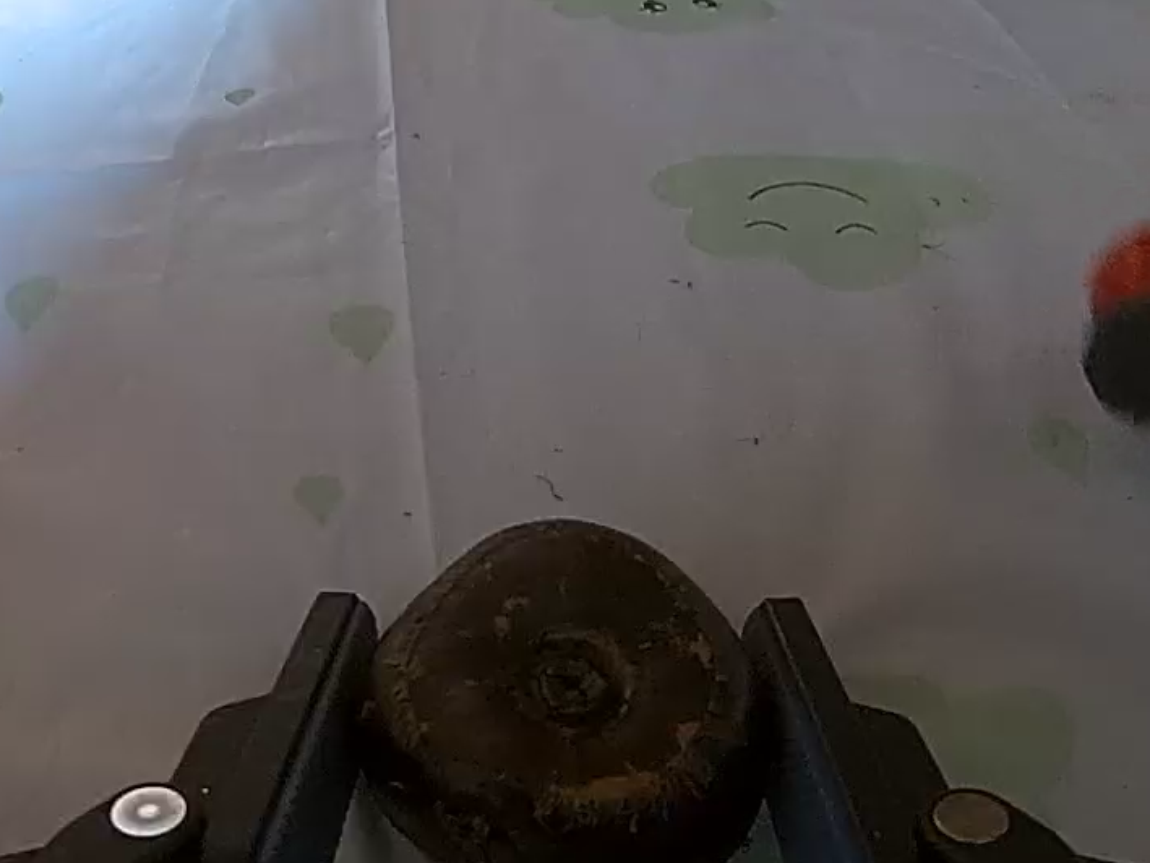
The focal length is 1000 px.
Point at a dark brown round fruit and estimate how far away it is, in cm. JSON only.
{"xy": [558, 714], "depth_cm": 9.4}
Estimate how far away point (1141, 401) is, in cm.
13.2
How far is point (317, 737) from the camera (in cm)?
8.7
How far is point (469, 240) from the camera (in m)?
0.181
